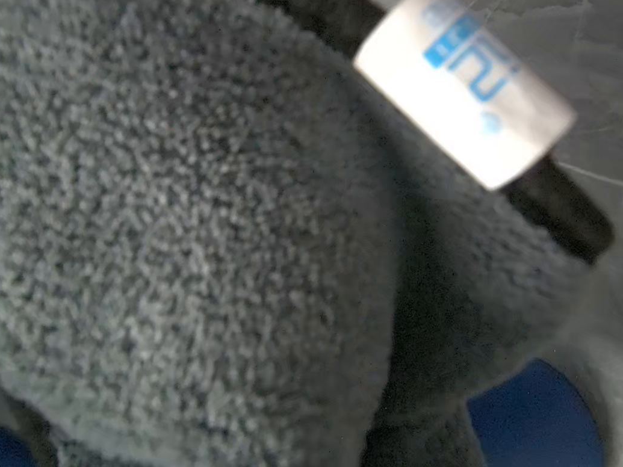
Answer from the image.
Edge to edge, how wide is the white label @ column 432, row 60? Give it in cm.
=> 1.5
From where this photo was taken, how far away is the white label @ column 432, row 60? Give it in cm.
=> 5.4
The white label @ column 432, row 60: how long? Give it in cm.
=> 2.7
